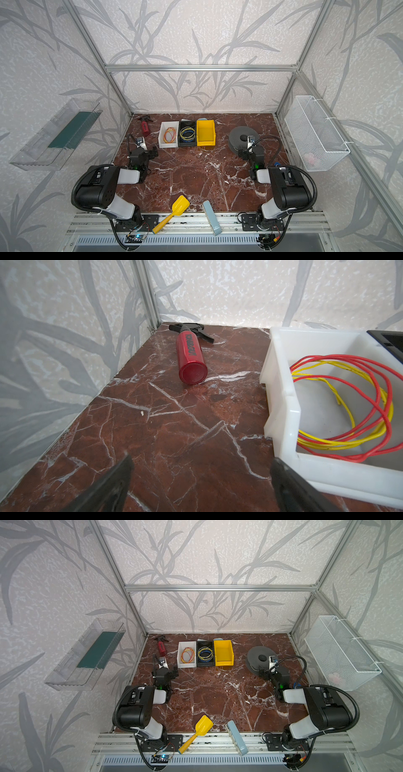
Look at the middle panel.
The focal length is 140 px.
[INFO] measured distance the point at (37,378) to the table seen at (174,423): 225 mm
[INFO] the point at (37,378) depth value: 220 mm
[INFO] the point at (267,481) depth estimate: 153 mm
[INFO] the point at (149,493) distance from the point at (254,397): 182 mm
[INFO] which nearer the point at (149,493) or the point at (254,397): the point at (149,493)
[INFO] distance from camera to the table seen at (174,423): 205 mm
